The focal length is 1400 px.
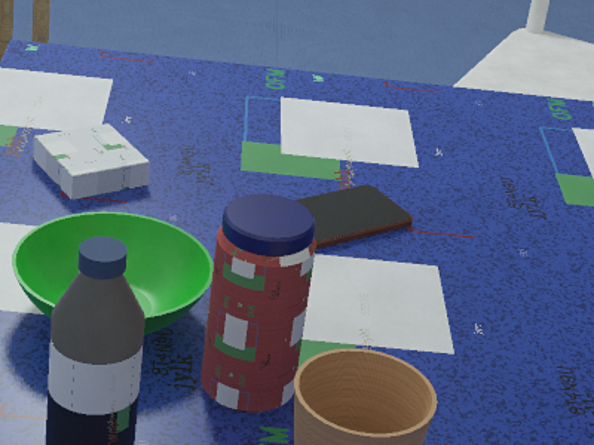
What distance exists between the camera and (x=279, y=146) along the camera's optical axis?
139.0cm

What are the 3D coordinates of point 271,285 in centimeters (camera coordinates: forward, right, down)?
(95.4, -1.8, 4.3)

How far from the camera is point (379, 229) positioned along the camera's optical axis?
1.257 meters

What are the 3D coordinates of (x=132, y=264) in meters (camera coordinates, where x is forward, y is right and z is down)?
(1.144, -0.134, 0.035)

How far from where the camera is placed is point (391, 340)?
1.118 meters

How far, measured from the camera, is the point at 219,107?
144.9cm

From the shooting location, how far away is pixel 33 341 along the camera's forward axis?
1.057m

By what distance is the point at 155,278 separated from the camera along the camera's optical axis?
3.725 feet

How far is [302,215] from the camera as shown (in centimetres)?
97.1

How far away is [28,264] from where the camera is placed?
1095mm

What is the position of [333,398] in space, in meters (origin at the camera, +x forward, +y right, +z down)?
(0.921, 0.024, 0.115)

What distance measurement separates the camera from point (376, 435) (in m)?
0.838
